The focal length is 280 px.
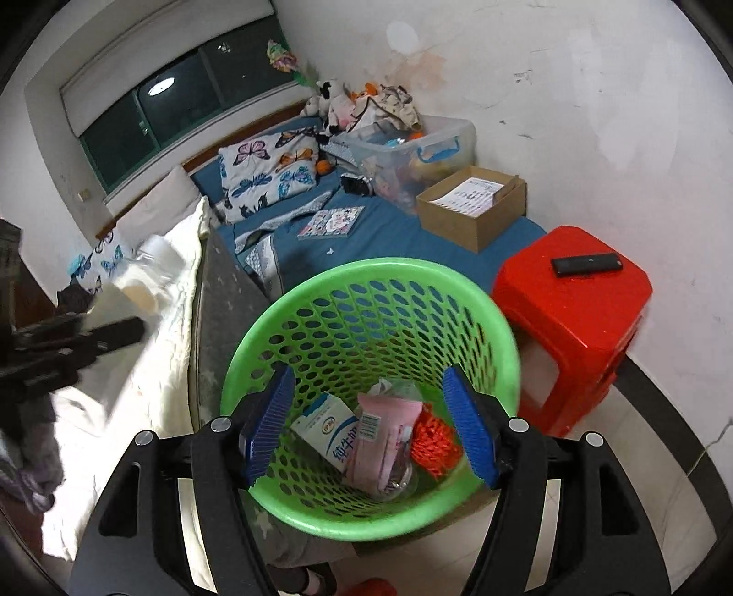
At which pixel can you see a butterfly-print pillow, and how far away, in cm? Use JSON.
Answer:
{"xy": [265, 178], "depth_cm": 136.7}

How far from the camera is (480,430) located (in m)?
0.076

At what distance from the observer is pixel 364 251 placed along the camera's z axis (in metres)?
0.797

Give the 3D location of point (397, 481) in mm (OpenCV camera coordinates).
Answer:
(32, 208, 267)

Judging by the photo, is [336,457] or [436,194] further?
[436,194]

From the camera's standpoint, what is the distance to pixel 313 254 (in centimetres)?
86.8

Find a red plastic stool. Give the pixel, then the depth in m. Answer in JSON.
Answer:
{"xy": [572, 322], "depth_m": 0.363}

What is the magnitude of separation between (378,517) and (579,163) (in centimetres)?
73.0

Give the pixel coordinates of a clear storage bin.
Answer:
(413, 155)

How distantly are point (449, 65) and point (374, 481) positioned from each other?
1.017 meters

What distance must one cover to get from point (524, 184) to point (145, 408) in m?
0.919

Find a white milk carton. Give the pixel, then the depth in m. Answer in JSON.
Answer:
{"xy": [326, 430], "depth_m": 0.288}

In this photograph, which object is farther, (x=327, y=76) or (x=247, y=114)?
(x=247, y=114)

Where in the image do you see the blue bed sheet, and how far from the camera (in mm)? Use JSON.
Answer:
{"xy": [394, 234], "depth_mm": 815}

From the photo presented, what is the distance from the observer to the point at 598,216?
48.3 centimetres

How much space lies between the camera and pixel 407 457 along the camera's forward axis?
10.85 inches

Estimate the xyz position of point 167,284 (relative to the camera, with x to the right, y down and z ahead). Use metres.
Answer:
(-0.322, -0.017, 0.370)

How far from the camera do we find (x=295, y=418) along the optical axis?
0.315 m

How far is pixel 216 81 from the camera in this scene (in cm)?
158.7

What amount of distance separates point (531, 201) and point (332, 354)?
0.694m

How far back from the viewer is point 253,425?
0.076m

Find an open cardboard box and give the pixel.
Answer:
[472,211]

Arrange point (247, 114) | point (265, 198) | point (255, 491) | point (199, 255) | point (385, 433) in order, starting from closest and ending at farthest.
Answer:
point (255, 491) < point (385, 433) < point (199, 255) < point (265, 198) < point (247, 114)
